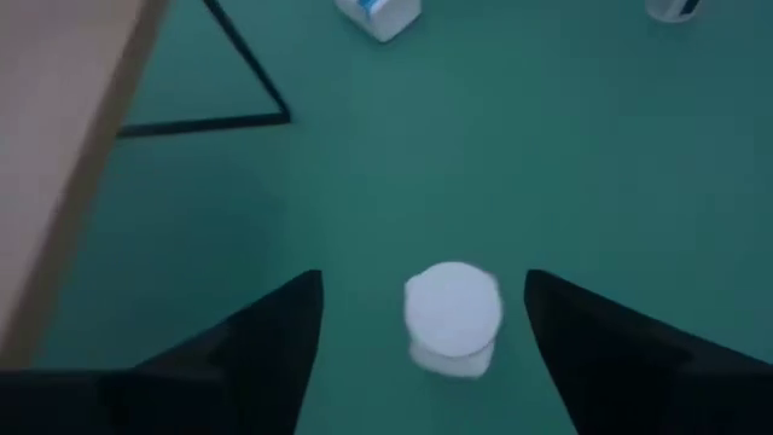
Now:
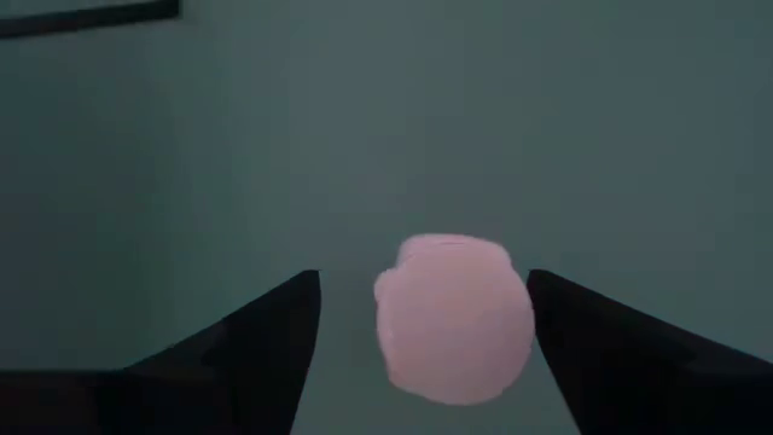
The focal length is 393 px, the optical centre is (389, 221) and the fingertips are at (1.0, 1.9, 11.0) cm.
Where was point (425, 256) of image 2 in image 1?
[436, 273]
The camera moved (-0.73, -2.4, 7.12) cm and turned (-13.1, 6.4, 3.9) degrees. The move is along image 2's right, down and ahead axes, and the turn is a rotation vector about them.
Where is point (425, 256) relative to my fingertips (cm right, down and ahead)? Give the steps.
Match in image 1: (436, 273)
Lens distortion: small
Without the rotation = (436, 273) rotated by (13.1, -6.4, -3.9) degrees = (392, 181)
Disparity in y = 181 - 256 = -75 px
Pixels from centre = 181 - 221 = -40 px
Depth = (focal length * move down - pixels from centre * move ahead) / disparity = (393 * (-2.4) - (-40) * 7.12) / (-75) = (-943.2 - (-284.8)) / (-75) = -658.4 / (-75) = 8.8 cm
Right of the camera = (x - centre x) * depth / focal length = (425 - 389) * 8.8 / 393 = 0.8 cm
Down from the camera = (y - centre y) * depth / focal length = (256 - 221) * 8.8 / 393 = 0.8 cm
From the fingertips = (right, down, depth) - fingertips = (0.8, 0.8, 8.8) - (1.0, 1.9, 11.0) = (-0.2, -1.1, -2.2) cm
Between the fingers? maybe
